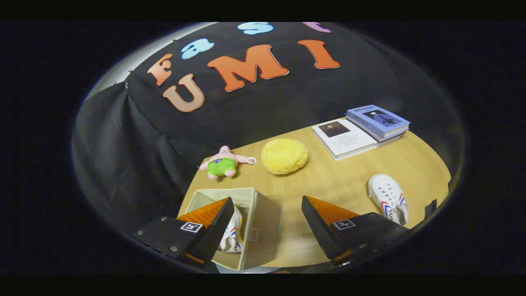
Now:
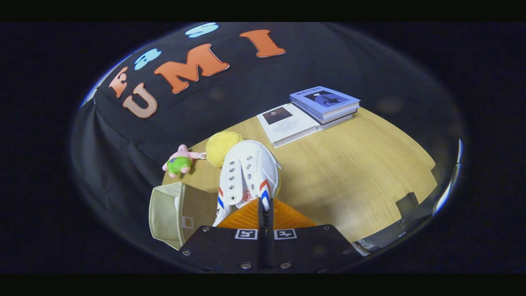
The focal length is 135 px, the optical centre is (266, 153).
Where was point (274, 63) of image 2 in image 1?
[329, 75]
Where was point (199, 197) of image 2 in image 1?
[265, 205]
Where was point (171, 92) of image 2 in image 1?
[224, 89]
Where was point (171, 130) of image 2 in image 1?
[212, 128]
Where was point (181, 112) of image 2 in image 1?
[228, 111]
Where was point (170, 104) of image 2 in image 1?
[218, 102]
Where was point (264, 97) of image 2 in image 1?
[316, 109]
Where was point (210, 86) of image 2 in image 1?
[266, 89]
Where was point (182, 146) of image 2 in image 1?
[225, 147]
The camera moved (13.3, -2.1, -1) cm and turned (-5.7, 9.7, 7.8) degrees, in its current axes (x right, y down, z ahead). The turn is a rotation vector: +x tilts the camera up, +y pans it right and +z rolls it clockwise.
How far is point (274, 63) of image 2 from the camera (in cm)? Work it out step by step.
Same point in image 1: (329, 75)
Lens distortion: too large to triangulate
Depth by eye ≈ 54.6 cm
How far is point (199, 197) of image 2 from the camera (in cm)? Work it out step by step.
Same point in image 1: (265, 205)
Lens distortion: too large to triangulate
Depth by eye ≈ 28.6 cm
